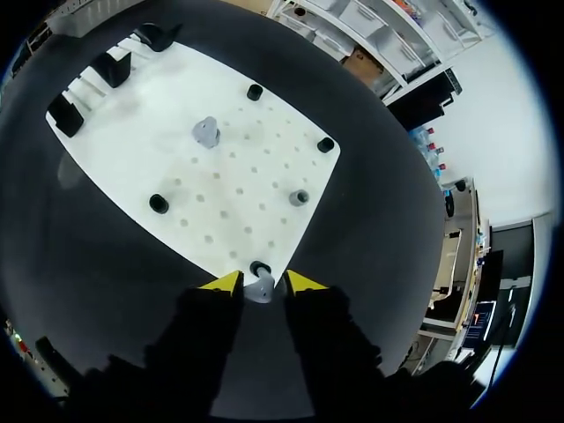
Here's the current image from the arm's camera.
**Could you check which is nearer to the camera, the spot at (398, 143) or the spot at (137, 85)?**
spot at (137, 85)

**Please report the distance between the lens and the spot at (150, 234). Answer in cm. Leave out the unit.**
10.8

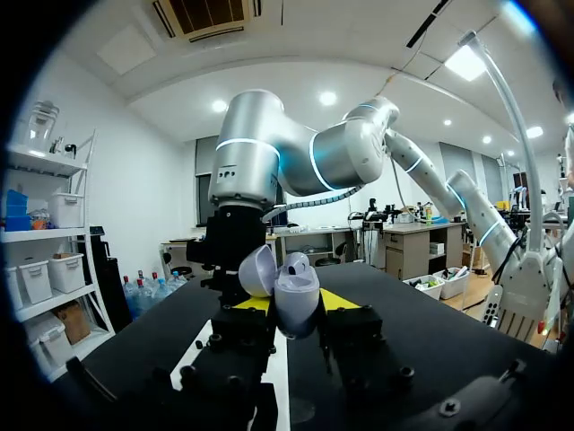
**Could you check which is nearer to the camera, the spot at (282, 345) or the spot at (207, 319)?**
spot at (282, 345)

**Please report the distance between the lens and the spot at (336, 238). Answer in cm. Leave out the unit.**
274.7

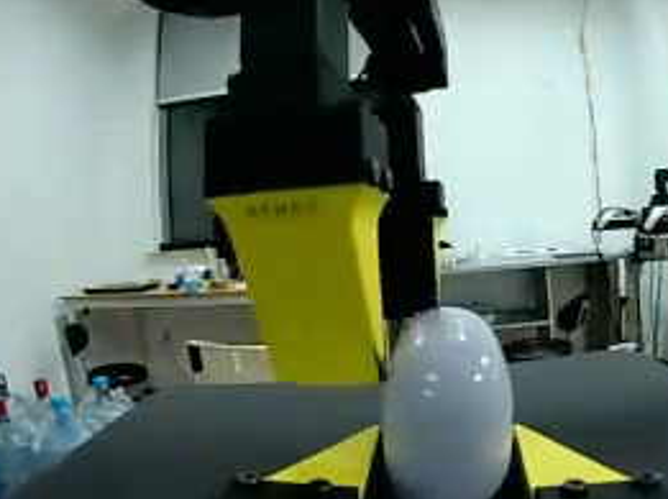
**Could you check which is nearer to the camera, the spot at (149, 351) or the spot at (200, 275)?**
spot at (200, 275)

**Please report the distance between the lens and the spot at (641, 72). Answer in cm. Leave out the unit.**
272.1

